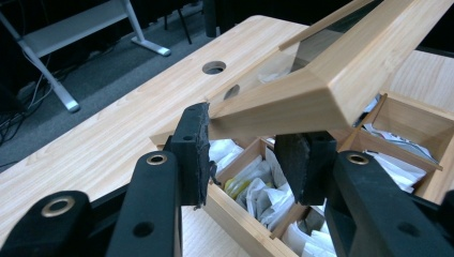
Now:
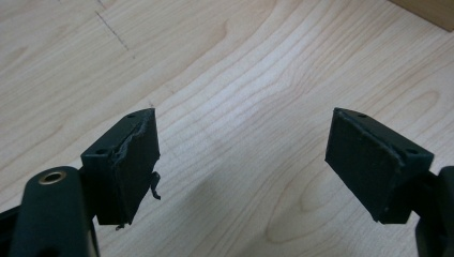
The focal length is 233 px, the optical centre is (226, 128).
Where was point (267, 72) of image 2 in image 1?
out of view
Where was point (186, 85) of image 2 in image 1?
out of view
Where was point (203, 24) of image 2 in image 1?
out of view
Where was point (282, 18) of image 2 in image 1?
out of view
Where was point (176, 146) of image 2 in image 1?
out of view
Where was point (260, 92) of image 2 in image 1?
out of view
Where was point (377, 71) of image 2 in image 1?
out of view
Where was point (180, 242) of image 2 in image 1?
out of view
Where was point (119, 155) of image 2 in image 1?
on the gripper
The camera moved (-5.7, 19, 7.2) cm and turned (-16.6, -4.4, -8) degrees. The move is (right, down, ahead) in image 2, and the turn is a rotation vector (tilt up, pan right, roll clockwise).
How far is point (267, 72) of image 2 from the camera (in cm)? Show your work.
Match in image 1: out of view, so can't triangulate
Depth ≈ 15.0 cm
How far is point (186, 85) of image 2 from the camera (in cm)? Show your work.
Match in image 1: out of view, so can't triangulate
Depth ≈ 15.2 cm
